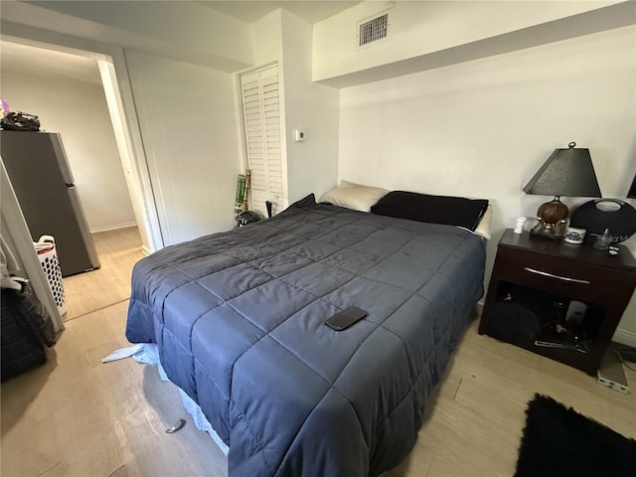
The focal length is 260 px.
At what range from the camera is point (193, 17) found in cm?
199

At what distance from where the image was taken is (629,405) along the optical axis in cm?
133

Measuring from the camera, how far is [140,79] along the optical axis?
218 centimetres

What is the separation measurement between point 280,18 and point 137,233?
375cm

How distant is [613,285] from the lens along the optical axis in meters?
1.34

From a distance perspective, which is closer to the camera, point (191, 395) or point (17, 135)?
point (191, 395)

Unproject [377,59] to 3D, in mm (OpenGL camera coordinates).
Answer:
(468, 1421, -2035)

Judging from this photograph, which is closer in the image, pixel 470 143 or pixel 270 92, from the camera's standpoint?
pixel 470 143

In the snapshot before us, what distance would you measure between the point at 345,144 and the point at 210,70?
1543 millimetres

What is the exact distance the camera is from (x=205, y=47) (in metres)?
2.10

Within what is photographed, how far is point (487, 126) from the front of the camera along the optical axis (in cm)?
196

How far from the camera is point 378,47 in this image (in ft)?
6.63

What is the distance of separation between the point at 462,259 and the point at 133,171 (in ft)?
9.71

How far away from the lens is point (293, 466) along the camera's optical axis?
65 cm

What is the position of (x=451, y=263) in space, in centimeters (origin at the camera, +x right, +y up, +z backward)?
(72, -14, -139)

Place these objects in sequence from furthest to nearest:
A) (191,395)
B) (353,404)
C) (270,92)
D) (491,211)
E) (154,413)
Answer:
1. (270,92)
2. (491,211)
3. (154,413)
4. (191,395)
5. (353,404)

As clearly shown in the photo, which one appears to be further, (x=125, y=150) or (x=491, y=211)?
(x=125, y=150)

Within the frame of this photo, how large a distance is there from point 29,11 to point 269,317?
222 centimetres

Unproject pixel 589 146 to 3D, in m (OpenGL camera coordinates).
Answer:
(1.73, 0.59, -1.64)

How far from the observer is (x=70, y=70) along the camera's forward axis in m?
3.18

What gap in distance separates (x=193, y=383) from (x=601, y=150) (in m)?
2.59

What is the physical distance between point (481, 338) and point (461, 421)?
2.42ft

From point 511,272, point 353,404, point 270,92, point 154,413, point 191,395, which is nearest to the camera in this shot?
point 353,404
